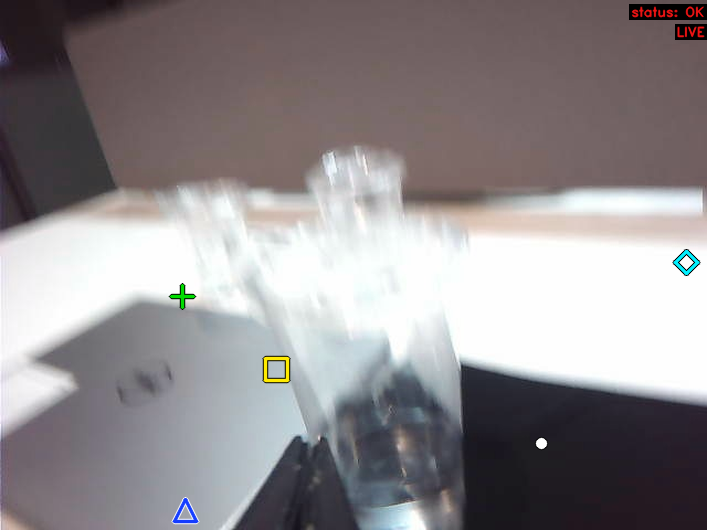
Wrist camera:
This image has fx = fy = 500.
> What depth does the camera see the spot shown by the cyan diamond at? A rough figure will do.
47 cm
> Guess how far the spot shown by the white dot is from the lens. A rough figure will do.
29 cm
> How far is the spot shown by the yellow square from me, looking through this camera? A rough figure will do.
38 cm
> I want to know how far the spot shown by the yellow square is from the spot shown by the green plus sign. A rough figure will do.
26 cm
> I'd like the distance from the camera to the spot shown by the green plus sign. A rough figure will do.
59 cm
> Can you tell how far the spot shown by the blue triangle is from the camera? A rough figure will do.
27 cm
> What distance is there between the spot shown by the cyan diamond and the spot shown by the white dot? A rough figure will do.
28 cm
